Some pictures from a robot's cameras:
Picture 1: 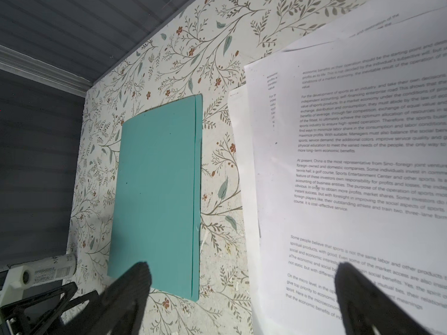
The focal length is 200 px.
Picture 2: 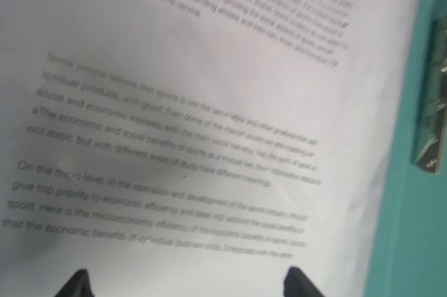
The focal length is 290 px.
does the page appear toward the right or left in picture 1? right
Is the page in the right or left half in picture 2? left
